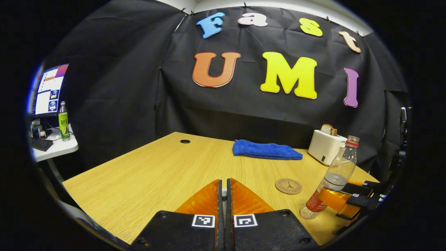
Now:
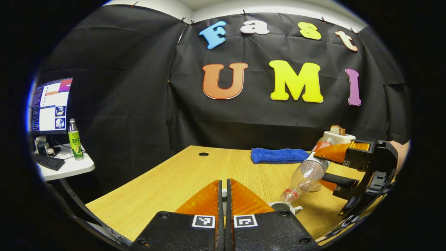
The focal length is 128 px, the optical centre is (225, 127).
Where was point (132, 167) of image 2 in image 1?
[117, 152]
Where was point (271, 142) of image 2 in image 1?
[257, 134]
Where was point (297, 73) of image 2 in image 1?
[291, 67]
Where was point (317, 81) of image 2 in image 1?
[312, 77]
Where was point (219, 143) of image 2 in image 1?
[204, 131]
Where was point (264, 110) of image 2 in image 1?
[252, 102]
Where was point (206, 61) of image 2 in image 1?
[199, 49]
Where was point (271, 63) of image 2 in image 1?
[264, 54]
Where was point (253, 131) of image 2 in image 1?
[238, 121]
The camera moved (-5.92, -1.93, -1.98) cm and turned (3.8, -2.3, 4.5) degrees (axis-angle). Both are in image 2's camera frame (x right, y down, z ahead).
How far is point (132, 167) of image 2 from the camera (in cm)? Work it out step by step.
Match in image 1: (117, 152)
Lens distortion: too large to triangulate
Depth ≈ 61.8 cm
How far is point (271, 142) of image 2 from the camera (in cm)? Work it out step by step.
Match in image 1: (257, 134)
Lens distortion: small
With the camera's turn undone = (257, 134) rotated by (-3.8, 2.3, -4.5) degrees = (263, 140)
Disparity in x = 263 − 271 = -8 px, too small to triangulate
Depth ≈ 70.4 cm
